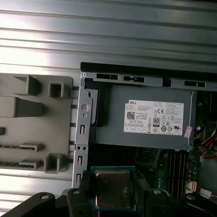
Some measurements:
Operator: Would you mind estimating how wide the power supply at [149, 119] is?
Robot: 0.08m wide.
Operator: The power supply at [149, 119] length?
Robot: Somewhere around 0.12m.
Operator: Work out how far the power supply at [149, 119] is from the camera's viewpoint.
Robot: 0.23m from the camera.
